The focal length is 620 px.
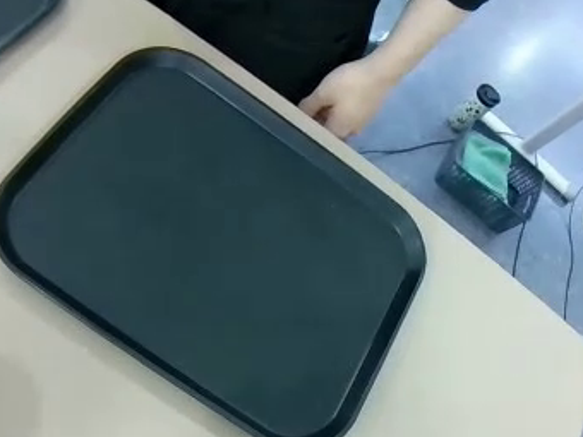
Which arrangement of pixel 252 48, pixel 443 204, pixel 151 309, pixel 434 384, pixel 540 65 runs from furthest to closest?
pixel 540 65, pixel 443 204, pixel 252 48, pixel 434 384, pixel 151 309

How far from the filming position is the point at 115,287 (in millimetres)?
473

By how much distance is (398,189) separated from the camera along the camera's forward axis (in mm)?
626

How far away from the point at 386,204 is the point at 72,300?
307mm

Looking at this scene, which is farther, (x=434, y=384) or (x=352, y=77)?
(x=352, y=77)

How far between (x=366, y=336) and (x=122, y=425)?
0.741 ft

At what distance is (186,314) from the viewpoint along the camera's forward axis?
19.10 inches

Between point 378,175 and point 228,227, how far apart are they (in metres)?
0.175

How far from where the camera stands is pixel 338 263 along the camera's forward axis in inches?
21.98

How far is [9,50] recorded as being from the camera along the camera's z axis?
522 millimetres

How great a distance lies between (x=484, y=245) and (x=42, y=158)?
1582 millimetres

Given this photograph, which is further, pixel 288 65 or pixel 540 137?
pixel 540 137

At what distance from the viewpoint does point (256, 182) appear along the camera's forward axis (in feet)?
1.837

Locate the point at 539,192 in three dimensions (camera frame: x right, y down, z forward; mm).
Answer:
(795, -99, 1891)

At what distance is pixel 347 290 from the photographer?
55.0 cm

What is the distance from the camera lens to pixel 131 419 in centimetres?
43.8

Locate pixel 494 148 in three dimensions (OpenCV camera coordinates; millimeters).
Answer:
(637, -234, 1882)

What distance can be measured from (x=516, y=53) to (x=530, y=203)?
791mm

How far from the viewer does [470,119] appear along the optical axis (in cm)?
194.1

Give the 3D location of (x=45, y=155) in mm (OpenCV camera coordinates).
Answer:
(-205, -58, 492)

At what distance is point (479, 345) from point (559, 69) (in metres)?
2.196

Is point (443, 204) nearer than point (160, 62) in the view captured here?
No

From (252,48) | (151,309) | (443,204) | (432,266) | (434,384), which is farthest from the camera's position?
(443,204)
